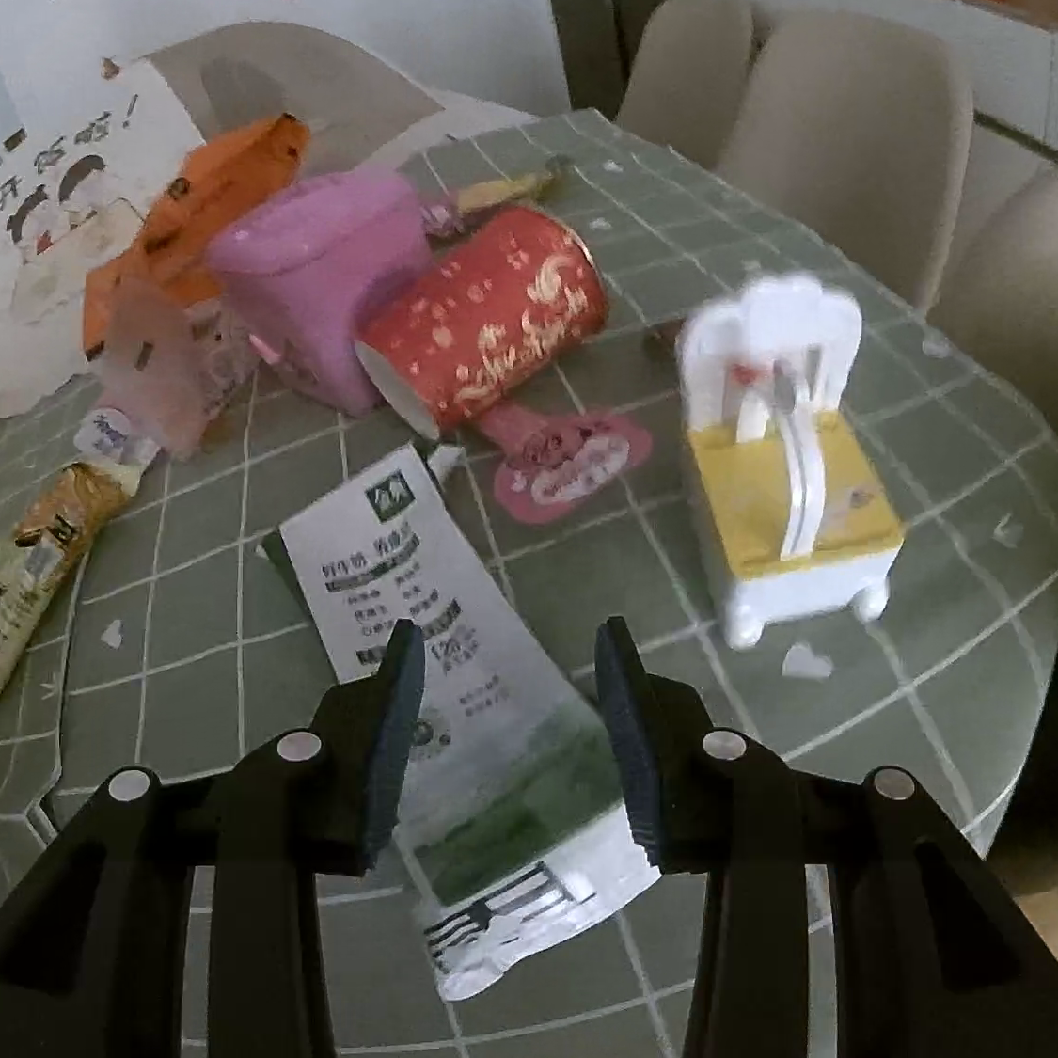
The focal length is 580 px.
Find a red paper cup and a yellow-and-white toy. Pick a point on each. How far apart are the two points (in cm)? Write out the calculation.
Red paper cup: pixel (519, 294), depth ≈ 19.9 cm
Yellow-and-white toy: pixel (797, 524), depth ≈ 13.3 cm
Difference across the image ≈ 10.4 cm
Depth difference = 19.9 − 13.3 = 6.6 cm
Total distance = √(difference across the image² + depth difference²) = √(10.4² + 6.6²) = 12.3 cm
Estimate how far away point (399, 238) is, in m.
0.219
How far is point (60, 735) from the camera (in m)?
0.173
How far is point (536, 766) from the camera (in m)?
0.117
